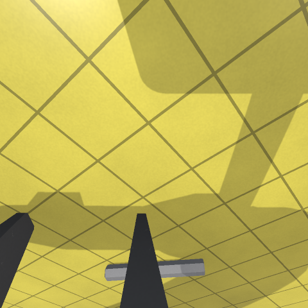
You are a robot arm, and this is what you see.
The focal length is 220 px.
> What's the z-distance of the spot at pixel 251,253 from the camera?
Approx. 11.6 centimetres.
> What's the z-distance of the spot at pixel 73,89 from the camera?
Approx. 6.6 centimetres.
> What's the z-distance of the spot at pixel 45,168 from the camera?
Approx. 8.5 centimetres.
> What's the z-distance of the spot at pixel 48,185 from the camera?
Approx. 9.0 centimetres.
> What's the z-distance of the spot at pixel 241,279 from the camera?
Approx. 13.3 centimetres.
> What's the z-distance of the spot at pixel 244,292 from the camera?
Approx. 14.4 centimetres.
